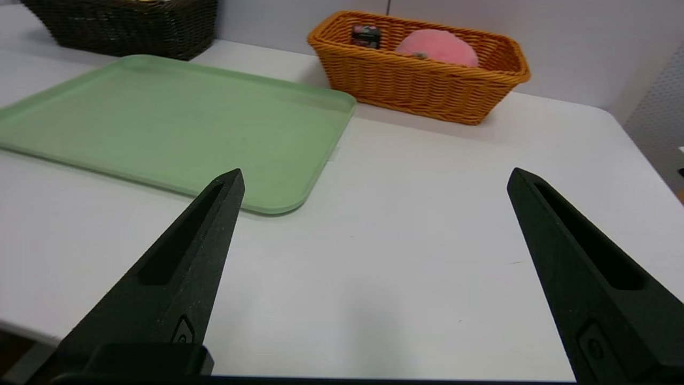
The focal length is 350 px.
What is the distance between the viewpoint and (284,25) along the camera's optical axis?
2.072 feet

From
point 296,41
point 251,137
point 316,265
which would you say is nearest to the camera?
point 316,265

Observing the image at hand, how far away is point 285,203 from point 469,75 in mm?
271

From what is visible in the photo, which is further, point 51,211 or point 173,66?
point 173,66

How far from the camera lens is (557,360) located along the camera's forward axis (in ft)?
0.762

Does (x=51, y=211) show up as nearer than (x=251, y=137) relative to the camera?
Yes

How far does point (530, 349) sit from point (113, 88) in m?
0.572

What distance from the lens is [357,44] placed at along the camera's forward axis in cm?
47.0

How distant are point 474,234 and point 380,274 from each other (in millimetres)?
105

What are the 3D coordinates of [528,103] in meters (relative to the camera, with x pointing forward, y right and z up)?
(0.575, 0.305, 0.156)

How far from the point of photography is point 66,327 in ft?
0.735

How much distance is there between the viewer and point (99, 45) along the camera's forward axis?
56.5 cm

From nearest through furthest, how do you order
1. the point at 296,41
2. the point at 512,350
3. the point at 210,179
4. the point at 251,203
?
the point at 512,350, the point at 251,203, the point at 210,179, the point at 296,41

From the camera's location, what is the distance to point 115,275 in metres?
0.256

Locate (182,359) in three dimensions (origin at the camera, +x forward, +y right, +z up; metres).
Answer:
(0.060, -0.028, -0.028)

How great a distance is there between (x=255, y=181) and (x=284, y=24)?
0.409 m

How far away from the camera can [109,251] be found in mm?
272

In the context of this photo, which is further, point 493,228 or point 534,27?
point 534,27

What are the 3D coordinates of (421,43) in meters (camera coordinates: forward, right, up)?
(0.456, 0.102, 0.203)

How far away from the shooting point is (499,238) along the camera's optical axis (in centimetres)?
32.0

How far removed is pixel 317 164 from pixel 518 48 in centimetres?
35.6

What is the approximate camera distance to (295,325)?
237mm

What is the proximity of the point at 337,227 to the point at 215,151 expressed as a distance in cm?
17.5
